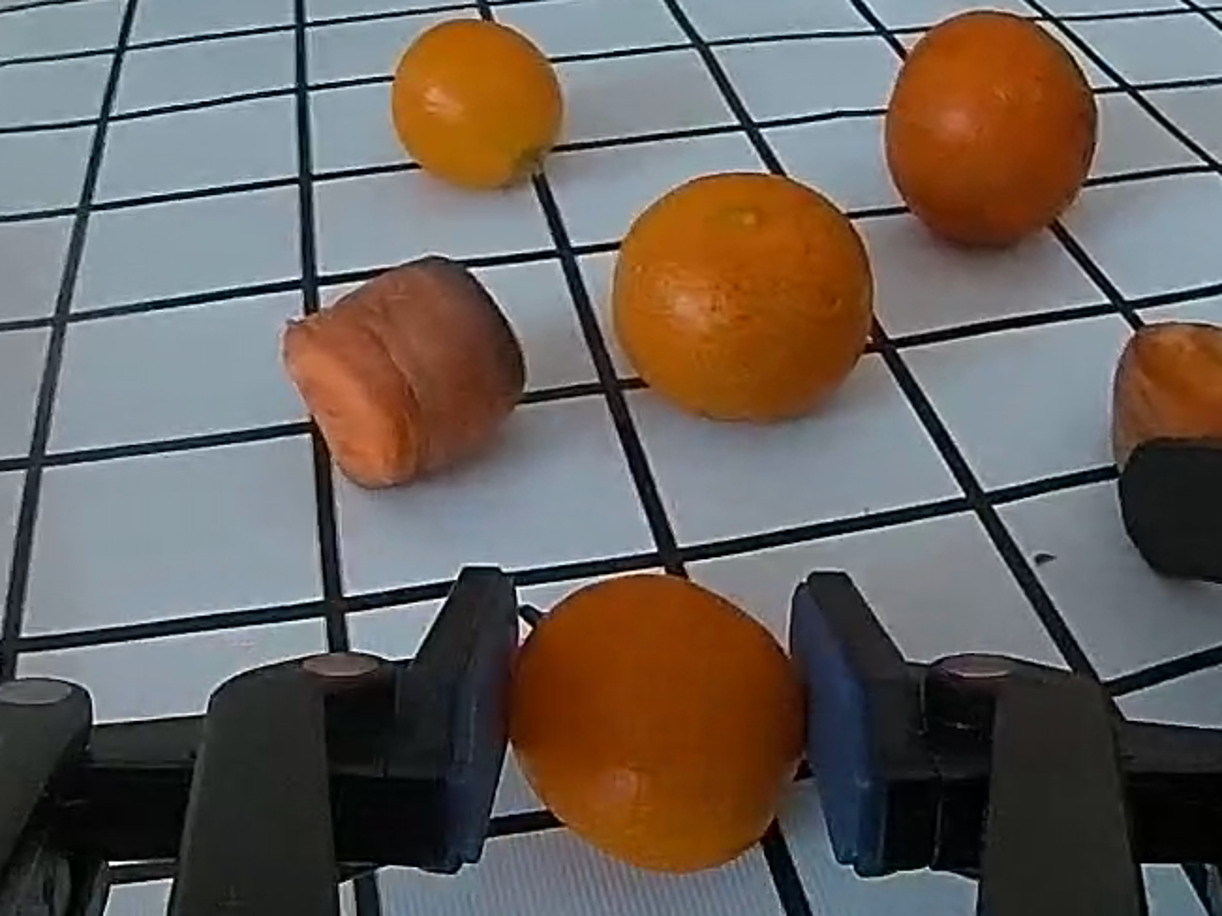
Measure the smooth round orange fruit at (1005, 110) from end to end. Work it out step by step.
Physical size ≈ 4.1 cm
Opposite edges: (908, 208), (1065, 51)
Apparent size = √((1065 − 908)² + (208 − 51)²) = 222 px
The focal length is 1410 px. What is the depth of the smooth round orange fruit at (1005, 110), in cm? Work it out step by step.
Depth = focal length × physical size ÷ apparent size = 1410 × 4.1 ÷ 222 = 26.0 cm
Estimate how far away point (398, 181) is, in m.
0.284
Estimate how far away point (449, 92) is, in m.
0.267
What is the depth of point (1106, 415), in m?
0.222
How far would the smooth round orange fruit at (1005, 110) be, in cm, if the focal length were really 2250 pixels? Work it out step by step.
Depth = focal length × physical size ÷ apparent size = 2250 × 4.1 ÷ 222 = 41.6 cm
